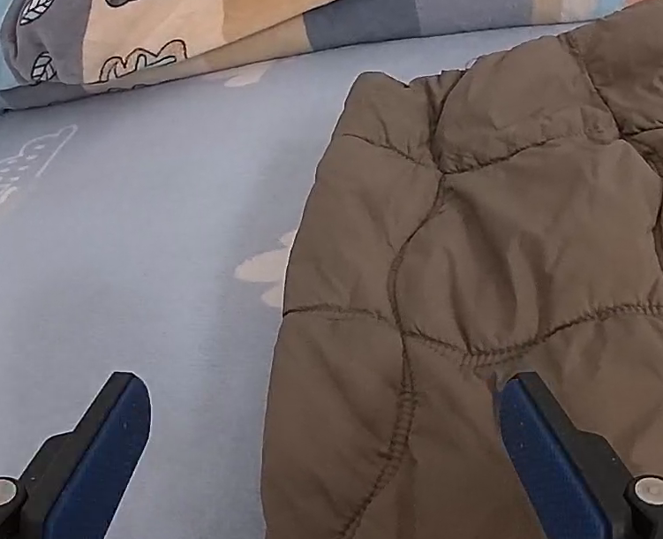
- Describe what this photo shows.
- A brown quilted piece of fabric with wavy stitching lies on a pale blue printed sheet, filling much of the right side. Colourful patterned fabric in grey, orange and peach runs along the top. Two dark blue and black gripper fingers reach in from the bottom corners.
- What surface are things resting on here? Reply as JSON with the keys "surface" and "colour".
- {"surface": "printed sheet", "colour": "pale blue"}
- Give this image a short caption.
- Gripper over brown quilted fabric
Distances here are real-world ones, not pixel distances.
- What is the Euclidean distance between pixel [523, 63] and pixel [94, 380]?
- I get 28.3 cm.
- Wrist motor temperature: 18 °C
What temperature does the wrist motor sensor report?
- 18 °C
